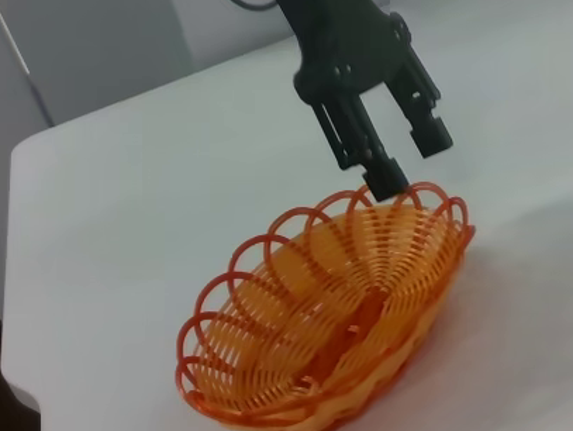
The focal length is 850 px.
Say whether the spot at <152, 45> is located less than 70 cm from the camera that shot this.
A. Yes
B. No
B.

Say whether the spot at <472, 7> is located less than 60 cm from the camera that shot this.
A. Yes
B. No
B.

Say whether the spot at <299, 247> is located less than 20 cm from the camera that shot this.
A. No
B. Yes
A.

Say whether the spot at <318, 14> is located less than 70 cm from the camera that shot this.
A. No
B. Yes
B.

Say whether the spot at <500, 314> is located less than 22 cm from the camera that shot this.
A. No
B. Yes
A.

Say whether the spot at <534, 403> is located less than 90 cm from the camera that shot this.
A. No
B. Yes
B.

